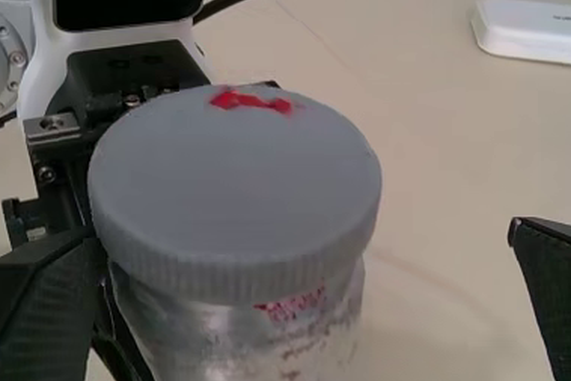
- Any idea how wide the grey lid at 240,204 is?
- 47 mm
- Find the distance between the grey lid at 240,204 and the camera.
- 94 mm
